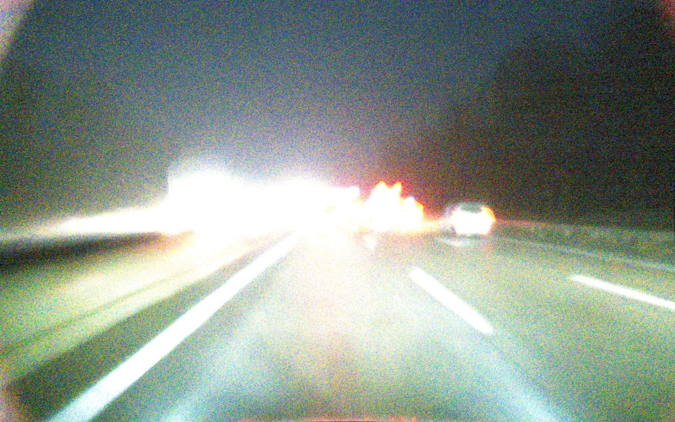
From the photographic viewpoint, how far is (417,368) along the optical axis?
564 cm

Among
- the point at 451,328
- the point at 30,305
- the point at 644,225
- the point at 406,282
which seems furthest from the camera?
the point at 644,225

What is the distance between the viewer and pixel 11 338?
5.03m

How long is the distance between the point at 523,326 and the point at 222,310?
442cm

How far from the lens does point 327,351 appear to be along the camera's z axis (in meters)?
6.27

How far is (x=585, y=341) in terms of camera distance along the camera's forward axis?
7.01 m

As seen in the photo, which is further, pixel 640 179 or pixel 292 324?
pixel 640 179

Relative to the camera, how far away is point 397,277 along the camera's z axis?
1305 cm

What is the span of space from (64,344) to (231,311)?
2954 mm

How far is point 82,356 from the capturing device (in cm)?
602

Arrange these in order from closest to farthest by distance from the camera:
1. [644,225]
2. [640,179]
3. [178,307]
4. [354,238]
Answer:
[178,307], [354,238], [644,225], [640,179]

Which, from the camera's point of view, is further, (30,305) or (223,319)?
(223,319)

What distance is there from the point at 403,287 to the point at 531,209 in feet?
155

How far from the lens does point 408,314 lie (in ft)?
27.8

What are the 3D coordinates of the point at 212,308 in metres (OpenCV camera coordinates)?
(-2.02, 1.49, 8.81)

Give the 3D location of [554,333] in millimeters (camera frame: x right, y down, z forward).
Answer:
(2722, 1552, 7313)

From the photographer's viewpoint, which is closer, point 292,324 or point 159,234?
point 292,324

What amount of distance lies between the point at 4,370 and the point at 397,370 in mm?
3552

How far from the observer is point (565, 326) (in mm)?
7817

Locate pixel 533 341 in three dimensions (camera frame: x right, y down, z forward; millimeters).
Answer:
(2324, 1557, 6915)

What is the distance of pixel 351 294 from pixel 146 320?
3855mm

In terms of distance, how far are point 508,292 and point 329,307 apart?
386 centimetres

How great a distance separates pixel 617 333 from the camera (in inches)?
286
